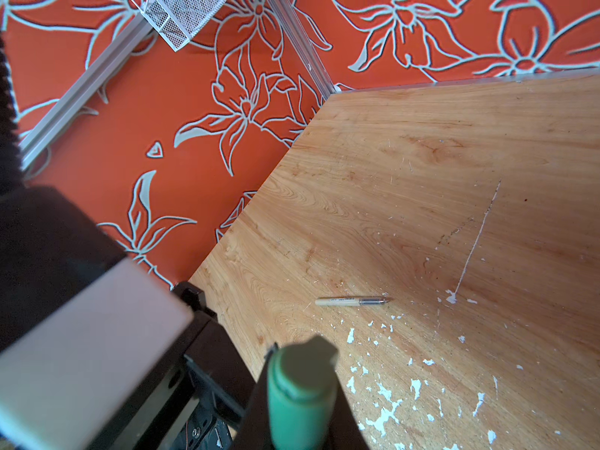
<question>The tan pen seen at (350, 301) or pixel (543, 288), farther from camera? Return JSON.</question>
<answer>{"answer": "tan pen seen at (350, 301)"}</answer>
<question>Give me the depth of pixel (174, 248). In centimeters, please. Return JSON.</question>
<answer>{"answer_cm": 70.4}</answer>
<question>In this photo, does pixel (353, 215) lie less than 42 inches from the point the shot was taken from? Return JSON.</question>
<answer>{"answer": true}</answer>
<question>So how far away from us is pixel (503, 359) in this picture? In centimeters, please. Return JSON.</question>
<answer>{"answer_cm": 26.3}</answer>
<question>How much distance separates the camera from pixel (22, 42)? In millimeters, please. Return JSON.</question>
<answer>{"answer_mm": 441}</answer>
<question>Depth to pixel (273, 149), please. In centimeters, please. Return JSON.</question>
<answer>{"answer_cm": 78.5}</answer>
